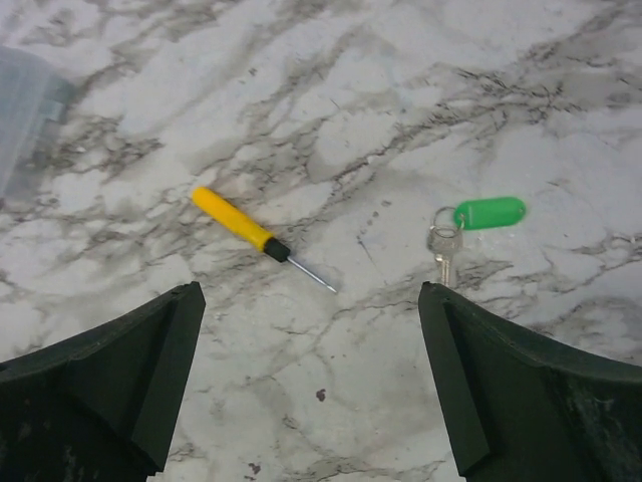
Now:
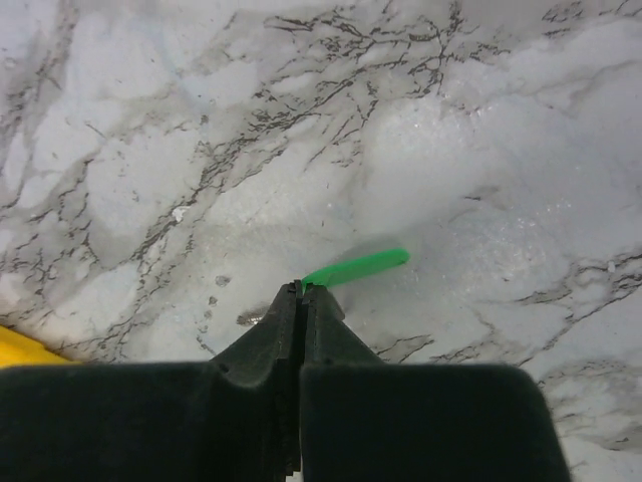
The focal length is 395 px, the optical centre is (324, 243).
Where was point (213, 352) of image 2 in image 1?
[364, 248]
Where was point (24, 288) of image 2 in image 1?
[252, 184]
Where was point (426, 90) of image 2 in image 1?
[536, 121]
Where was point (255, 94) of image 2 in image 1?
[437, 104]
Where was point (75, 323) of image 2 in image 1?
[277, 212]
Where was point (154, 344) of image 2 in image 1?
[326, 235]
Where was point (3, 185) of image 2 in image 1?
[266, 123]
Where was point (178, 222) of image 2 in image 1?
[368, 163]
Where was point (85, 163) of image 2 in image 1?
[322, 120]
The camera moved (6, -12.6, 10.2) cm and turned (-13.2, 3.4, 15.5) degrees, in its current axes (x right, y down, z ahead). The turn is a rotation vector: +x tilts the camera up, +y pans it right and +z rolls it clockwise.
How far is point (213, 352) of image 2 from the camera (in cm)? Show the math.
Same point in image 1: (364, 248)
Lens distortion: small
Corrected for the turn = (364, 248) rotated by (13.2, -3.4, -15.5) degrees = (329, 149)
Disparity in y = 149 − 352 = -203 px
Pixels from centre = 149 − 243 = -94 px
Depth = (focal length × move down − pixels from centre × move ahead) ÷ disparity = (395 × (-12.6) − (-94) × 10.2) ÷ (-203) = (-4977 − (-958.8)) ÷ (-203) = -4018.2 ÷ (-203) = 19.8 cm
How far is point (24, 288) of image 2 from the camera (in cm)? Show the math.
Same point in image 1: (252, 184)
Lens distortion: small
Corrected for the turn = (252, 184) rotated by (13.2, -3.4, -15.5) degrees = (196, 112)
Disparity in y = 112 − 288 = -176 px
Pixels from centre = 112 − 243 = -131 px
Depth = (focal length × move down − pixels from centre × move ahead) ÷ disparity = (395 × (-12.6) − (-131) × 10.2) ÷ (-176) = (-4977 − (-1336.2)) ÷ (-176) = -3640.8 ÷ (-176) = 20.7 cm
